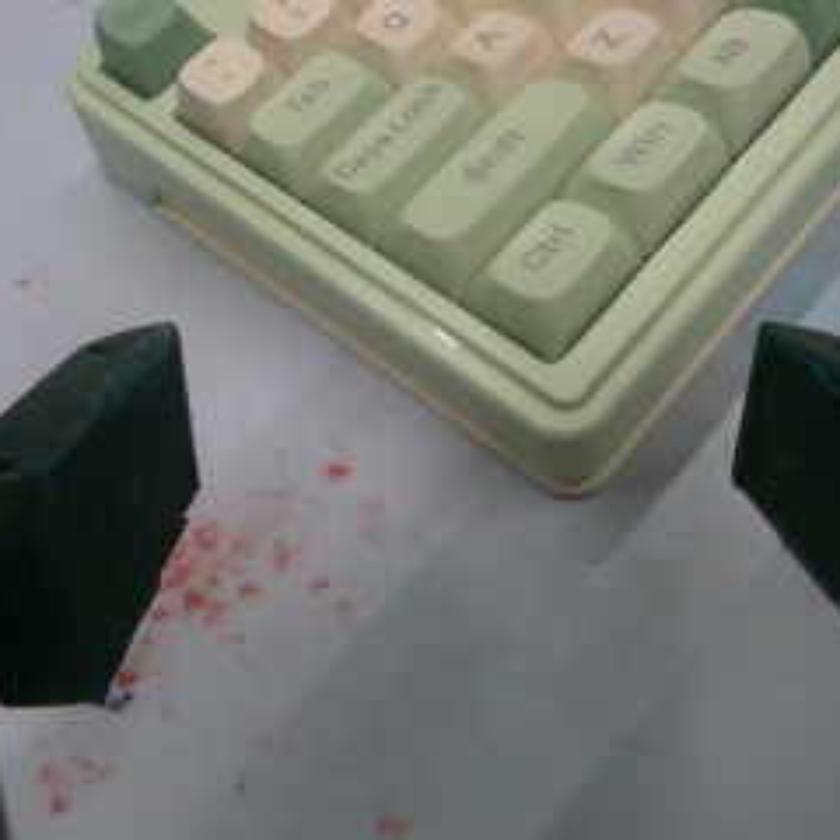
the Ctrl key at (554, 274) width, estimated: 0.9 inches
